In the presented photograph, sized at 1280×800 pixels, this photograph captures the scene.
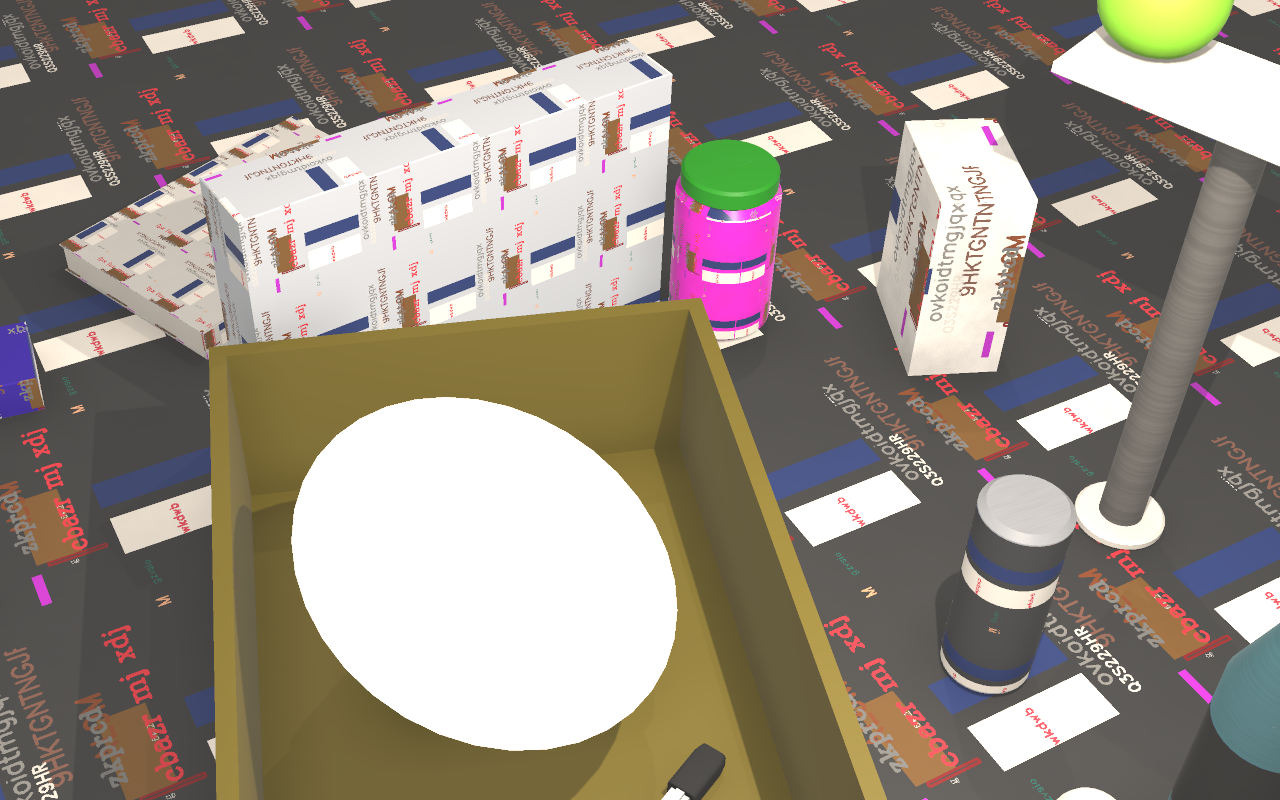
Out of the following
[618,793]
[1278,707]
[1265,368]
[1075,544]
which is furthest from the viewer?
[1265,368]

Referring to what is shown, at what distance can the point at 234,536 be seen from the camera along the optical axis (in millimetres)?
871

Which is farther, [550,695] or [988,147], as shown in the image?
[988,147]

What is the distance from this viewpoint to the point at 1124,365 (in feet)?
3.835

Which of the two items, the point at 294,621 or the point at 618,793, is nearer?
the point at 618,793

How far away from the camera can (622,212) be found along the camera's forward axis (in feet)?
3.643

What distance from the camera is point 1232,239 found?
0.888 metres

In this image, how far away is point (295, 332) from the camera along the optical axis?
3.272ft

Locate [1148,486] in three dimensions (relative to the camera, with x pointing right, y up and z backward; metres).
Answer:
(0.318, -0.054, -1.016)

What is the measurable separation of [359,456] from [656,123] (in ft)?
1.152

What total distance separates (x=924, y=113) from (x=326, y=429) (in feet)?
2.139

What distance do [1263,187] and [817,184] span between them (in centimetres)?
37.1

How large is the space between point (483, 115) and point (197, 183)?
0.340 meters

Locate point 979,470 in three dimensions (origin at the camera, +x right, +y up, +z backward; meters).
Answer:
(0.226, -0.047, -1.083)

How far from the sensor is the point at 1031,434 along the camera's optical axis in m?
1.111

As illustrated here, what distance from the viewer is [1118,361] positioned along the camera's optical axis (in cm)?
117.2

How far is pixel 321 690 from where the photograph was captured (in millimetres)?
925
